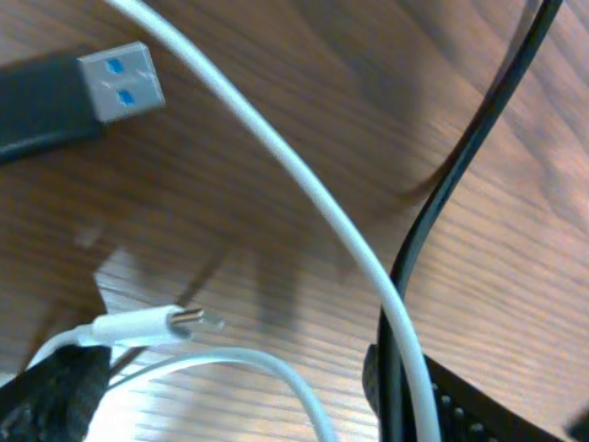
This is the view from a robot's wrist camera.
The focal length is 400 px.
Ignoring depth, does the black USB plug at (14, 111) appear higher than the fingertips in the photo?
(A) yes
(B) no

A

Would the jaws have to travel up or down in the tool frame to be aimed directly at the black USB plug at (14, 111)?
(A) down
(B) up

B

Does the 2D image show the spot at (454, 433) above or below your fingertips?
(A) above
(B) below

B

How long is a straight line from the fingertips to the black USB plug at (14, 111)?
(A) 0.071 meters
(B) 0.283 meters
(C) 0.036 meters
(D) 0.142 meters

A

